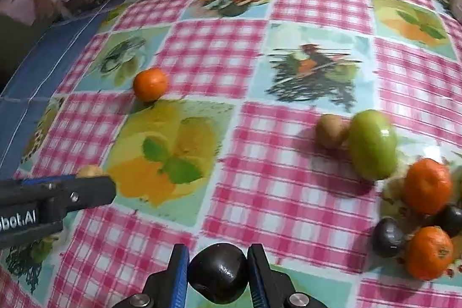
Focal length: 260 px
Query: If this photo were printed mirror-reversed across a two-page spread, which page would the green mango be on, left or right?
Result: left
Query: Which side of the green mango would you tap to send it away from the middle of the picture, right or left?
Result: left
Query: If the kiwi were nudged toward the picture's centre line, which way would it travel, left or right?
Result: left
Query: Sliding the kiwi straight sideways in the image until it meets the dark plum, which direction would it travel: right or left?
Result: left
